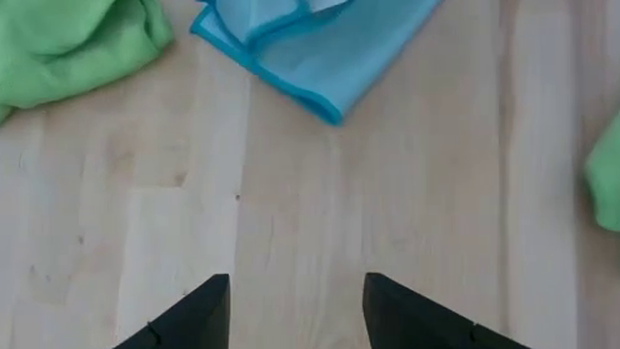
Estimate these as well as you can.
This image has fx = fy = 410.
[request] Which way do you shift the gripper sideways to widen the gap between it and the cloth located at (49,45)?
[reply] right
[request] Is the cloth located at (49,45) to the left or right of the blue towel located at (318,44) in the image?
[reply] left
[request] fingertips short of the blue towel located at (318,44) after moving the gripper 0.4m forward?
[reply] no
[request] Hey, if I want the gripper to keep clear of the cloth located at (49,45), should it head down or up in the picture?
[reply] down
